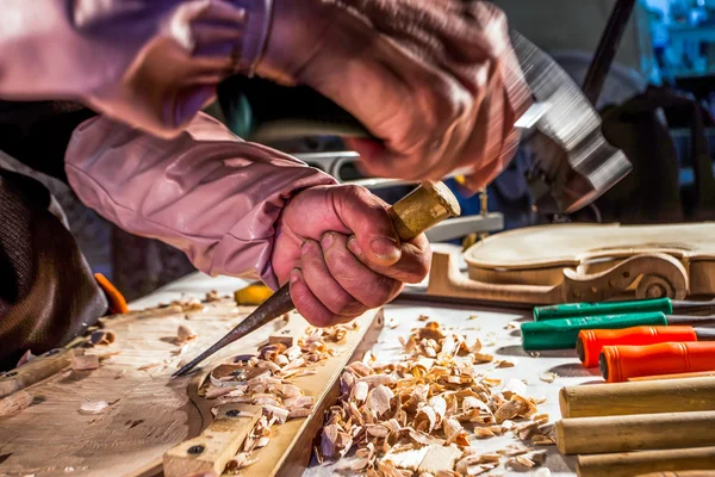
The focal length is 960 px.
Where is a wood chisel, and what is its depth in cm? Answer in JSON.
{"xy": [405, 228], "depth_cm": 62.7}
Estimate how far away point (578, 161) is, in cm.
51.2
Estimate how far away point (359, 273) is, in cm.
67.3
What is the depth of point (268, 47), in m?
0.421
